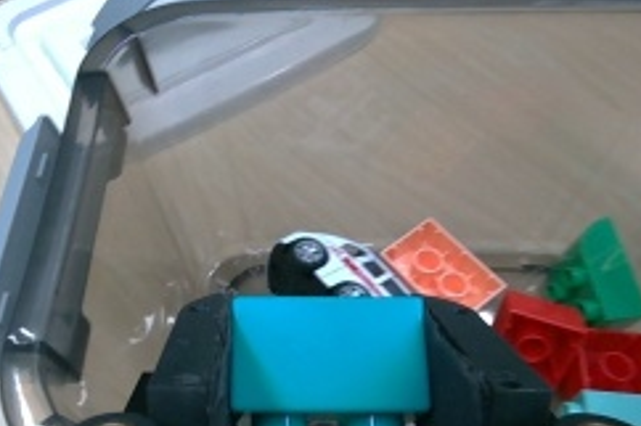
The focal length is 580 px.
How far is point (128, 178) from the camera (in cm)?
20.6
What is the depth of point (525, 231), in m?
0.296
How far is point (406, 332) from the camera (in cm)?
8.8
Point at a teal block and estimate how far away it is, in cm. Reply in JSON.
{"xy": [623, 400], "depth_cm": 21.8}
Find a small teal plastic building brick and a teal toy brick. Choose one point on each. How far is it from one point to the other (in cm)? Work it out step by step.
Small teal plastic building brick: pixel (591, 281), depth ~ 24.4 cm
Teal toy brick: pixel (327, 361), depth ~ 8.6 cm
Offset across the image ~ 12.8 cm
Depth offset = 24.4 - 8.6 = 15.8 cm
Distance = sqrt(offset across the image**2 + depth offset**2) = sqrt(12.8**2 + 15.8**2) = 20.3 cm
